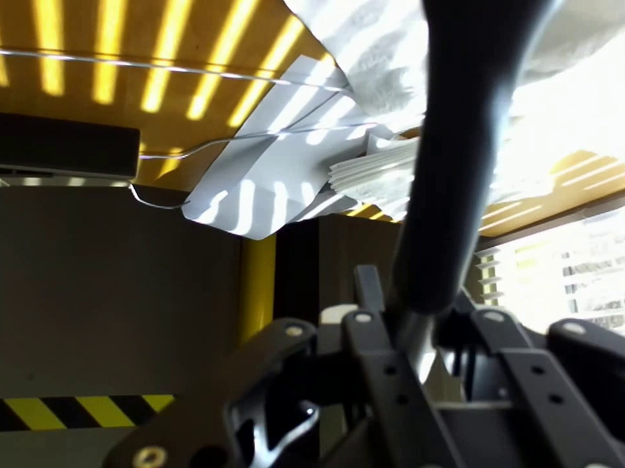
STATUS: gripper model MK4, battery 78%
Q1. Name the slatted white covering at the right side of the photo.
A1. Window blinds

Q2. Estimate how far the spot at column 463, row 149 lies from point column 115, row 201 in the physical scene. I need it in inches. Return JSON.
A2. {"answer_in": 75.3}

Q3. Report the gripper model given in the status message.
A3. The gripper model is MK4.

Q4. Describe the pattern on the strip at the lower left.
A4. It has diagonal black and yellow stripes.

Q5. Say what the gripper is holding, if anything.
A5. The gripper appears to be holding a long, dark, rounded handle-like object.

